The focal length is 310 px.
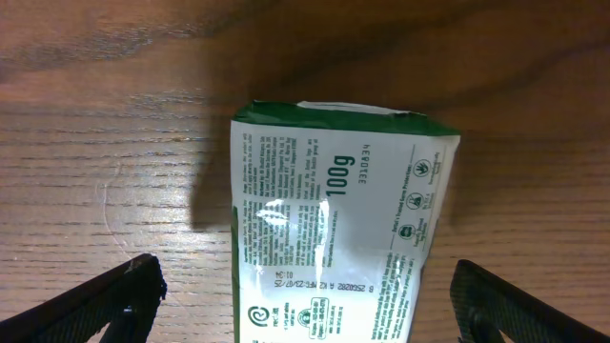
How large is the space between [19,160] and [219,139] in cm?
7.0

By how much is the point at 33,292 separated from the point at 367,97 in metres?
0.149

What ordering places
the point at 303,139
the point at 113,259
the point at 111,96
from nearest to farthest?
the point at 303,139 < the point at 111,96 < the point at 113,259

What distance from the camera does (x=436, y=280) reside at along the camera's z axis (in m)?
0.118

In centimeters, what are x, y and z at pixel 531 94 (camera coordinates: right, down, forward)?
(7.1, -2.3, 9.5)

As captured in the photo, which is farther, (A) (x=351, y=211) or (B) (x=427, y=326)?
(B) (x=427, y=326)

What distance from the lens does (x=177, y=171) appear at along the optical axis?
0.345 feet

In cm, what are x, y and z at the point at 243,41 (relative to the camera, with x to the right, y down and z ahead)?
(-1.7, -3.8, 9.1)

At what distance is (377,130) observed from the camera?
0.230 ft

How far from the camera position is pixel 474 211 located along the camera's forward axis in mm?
109

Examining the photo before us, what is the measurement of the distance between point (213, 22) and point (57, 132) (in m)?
0.064

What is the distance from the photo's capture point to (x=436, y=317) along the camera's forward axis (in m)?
0.124

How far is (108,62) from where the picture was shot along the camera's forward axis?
3.68 inches

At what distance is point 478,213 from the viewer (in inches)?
4.28

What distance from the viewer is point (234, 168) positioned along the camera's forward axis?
0.251ft

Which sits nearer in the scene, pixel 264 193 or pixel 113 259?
pixel 264 193

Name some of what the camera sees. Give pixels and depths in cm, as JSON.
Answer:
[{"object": "green-and-white soap packet", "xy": [333, 237], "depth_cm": 8.0}]

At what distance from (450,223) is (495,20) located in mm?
66
